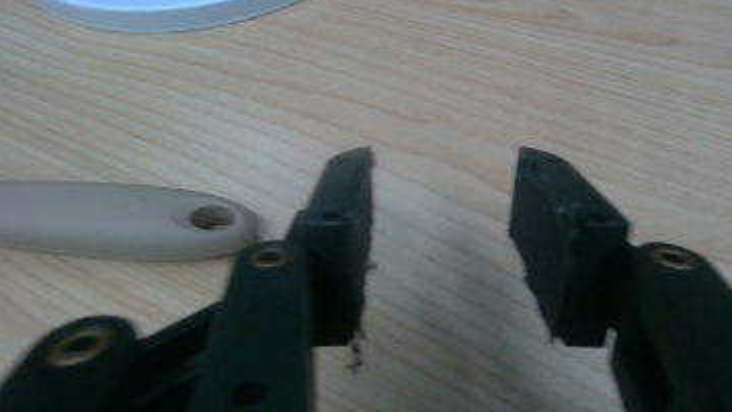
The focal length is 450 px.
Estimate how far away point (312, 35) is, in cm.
21.1
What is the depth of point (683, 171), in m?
0.16
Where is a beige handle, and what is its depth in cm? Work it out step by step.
Position in the image: (99, 220)
Opposite edges: (109, 255), (112, 186)
Apparent size = √((112 - 109)² + (255 - 186)²) = 69 px
Real size ≈ 2.2 cm
Depth = focal length × real size / apparent size = 450 × 2.2 / 69 = 14.3 cm
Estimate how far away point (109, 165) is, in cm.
16.7
